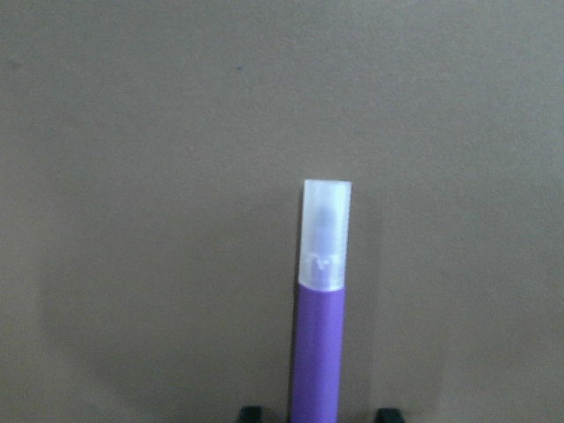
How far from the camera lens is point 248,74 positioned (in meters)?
0.14

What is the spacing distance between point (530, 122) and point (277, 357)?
12.0cm

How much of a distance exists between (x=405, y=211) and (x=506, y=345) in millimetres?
60

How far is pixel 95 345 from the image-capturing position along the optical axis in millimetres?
149

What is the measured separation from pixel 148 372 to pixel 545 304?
144 millimetres

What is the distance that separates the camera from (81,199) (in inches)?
5.73

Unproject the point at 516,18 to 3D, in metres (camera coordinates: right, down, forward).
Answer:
(0.079, -0.065, 0.136)

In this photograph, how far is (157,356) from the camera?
14.9 cm

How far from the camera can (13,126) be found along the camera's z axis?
0.14m

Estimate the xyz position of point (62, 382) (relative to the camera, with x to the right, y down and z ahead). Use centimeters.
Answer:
(-8.2, 6.4, 15.1)

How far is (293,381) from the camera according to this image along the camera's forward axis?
14.3 centimetres

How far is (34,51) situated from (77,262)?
7.6 cm

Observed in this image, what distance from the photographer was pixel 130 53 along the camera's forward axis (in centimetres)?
14.1

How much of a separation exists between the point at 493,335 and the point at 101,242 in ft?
0.47

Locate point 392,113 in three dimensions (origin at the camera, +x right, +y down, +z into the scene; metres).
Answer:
(0.038, -0.033, 0.140)

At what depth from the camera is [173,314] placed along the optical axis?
0.15 meters

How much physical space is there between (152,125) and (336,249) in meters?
0.08

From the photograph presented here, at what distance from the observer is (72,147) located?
0.473 ft
